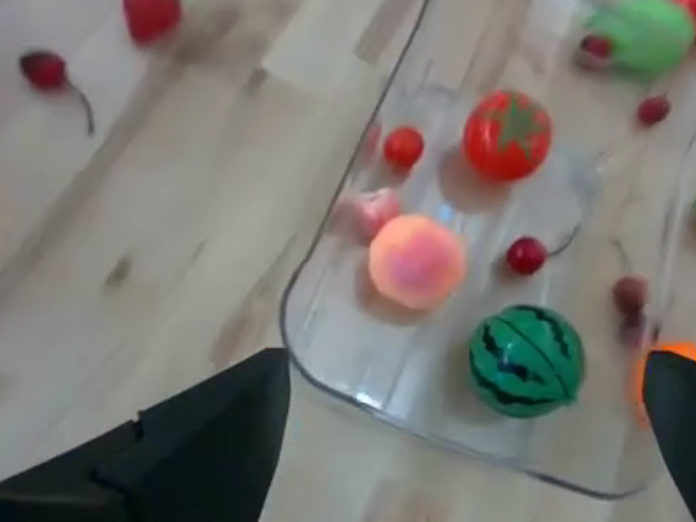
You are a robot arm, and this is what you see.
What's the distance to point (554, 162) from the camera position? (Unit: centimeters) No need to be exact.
approx. 39cm
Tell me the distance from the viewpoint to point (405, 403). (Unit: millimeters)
approx. 317mm
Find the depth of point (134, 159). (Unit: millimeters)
approx. 338mm
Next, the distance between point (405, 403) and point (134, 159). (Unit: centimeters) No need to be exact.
approx. 21cm
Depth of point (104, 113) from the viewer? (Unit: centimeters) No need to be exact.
approx. 34cm
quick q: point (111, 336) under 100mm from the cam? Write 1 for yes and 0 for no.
0
